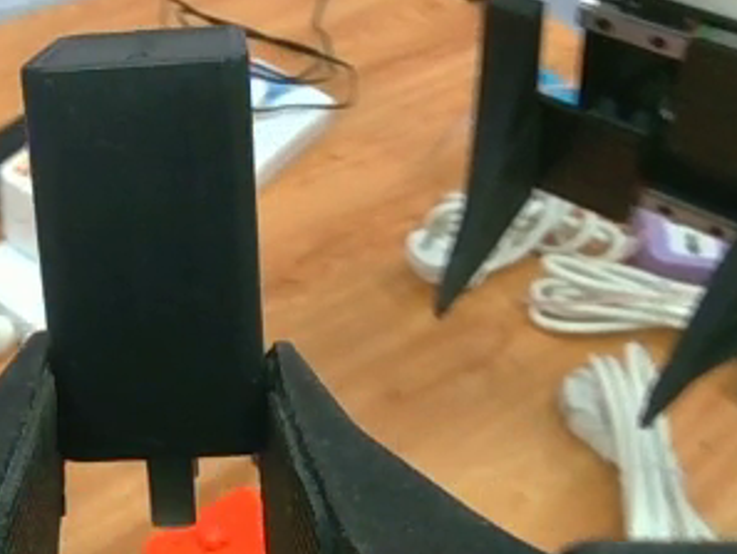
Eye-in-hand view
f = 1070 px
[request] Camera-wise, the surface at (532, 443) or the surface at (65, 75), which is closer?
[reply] surface at (65, 75)
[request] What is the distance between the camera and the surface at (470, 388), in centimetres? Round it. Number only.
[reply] 68
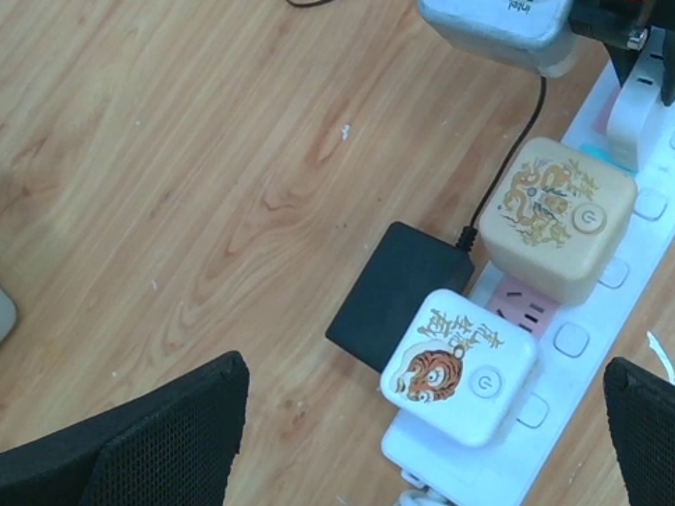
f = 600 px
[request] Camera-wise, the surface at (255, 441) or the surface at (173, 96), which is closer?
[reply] surface at (255, 441)
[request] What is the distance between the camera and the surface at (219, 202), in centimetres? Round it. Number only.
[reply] 43
